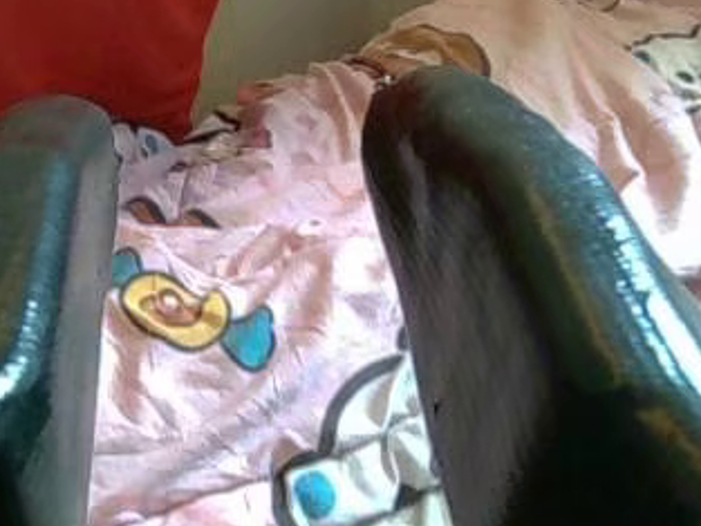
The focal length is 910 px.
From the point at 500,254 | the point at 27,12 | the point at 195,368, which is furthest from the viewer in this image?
the point at 27,12

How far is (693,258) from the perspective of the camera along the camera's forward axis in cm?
62.4

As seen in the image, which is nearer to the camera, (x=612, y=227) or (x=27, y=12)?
(x=612, y=227)

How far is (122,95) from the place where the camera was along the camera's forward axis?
0.86 m

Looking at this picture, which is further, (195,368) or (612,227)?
(195,368)

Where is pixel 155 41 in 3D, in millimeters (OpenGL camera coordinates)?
(-187, 211, -843)

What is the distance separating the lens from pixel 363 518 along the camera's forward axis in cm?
53.5

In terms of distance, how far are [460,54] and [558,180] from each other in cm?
98.0

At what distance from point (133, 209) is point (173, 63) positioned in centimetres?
21.0

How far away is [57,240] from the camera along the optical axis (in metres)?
0.07

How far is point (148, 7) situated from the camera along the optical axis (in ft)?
2.63

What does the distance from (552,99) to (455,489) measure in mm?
903

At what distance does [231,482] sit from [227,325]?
10.8 centimetres

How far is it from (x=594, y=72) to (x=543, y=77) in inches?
2.48

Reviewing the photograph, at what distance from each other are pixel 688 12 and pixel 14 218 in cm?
120.7

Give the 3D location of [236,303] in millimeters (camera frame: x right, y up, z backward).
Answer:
(-78, -27, -600)

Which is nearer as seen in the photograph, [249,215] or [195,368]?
[195,368]

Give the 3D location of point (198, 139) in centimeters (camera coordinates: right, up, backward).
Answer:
(-16.0, 12.7, -92.3)

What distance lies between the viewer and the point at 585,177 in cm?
7.4

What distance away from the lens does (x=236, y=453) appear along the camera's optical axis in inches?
20.89

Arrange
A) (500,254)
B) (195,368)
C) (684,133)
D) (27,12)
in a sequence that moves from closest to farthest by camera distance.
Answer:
(500,254)
(195,368)
(27,12)
(684,133)

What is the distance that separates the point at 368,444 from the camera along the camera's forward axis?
0.56m

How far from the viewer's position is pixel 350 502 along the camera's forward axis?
21.06 inches
